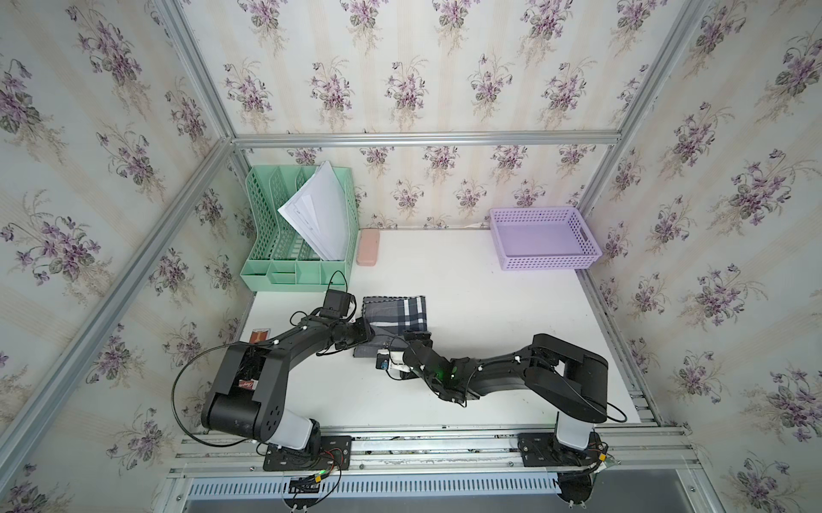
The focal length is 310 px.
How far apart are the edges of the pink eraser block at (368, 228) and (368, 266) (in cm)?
17.9
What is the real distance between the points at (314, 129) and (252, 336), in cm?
65.5
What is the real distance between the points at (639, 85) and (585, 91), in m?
0.14
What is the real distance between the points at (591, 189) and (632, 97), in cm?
31.0
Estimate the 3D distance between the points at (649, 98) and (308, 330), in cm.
107.1
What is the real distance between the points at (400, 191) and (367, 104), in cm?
32.6
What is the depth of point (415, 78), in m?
0.87
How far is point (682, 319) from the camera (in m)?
0.79
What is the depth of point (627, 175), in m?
0.98
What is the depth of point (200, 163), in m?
0.84
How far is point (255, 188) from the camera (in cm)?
105.8
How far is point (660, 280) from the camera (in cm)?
86.2
